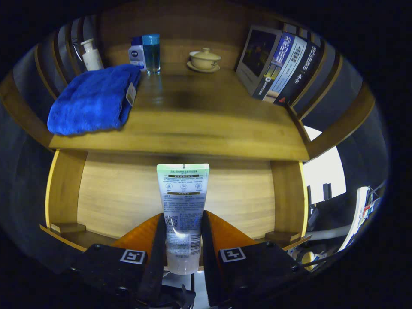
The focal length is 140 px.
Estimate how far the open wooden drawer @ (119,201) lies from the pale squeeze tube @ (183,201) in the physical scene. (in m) Approximately 0.210 meters.
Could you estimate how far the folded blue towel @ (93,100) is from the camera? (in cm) Approximately 15.5 centimeters.
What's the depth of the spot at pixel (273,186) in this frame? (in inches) Approximately 12.5 inches.
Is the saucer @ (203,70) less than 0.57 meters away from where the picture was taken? Yes.
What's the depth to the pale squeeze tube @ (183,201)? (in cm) Approximately 11.2 centimeters.
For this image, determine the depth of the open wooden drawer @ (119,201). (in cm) Approximately 23.5 centimeters.
